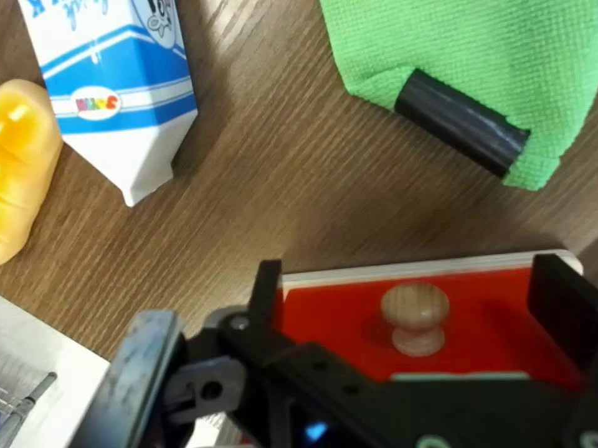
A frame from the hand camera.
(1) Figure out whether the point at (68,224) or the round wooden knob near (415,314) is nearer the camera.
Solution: The round wooden knob near (415,314).
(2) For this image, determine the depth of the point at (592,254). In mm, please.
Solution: Around 197 mm.
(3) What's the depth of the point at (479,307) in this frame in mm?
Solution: Around 175 mm.
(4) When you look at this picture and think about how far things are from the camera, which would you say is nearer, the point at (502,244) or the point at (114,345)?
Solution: The point at (502,244).
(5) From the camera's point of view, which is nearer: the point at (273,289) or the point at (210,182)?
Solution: The point at (273,289).
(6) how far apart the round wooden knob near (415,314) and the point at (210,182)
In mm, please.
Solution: Around 112 mm.
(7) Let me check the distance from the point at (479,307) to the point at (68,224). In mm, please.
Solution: Around 198 mm.
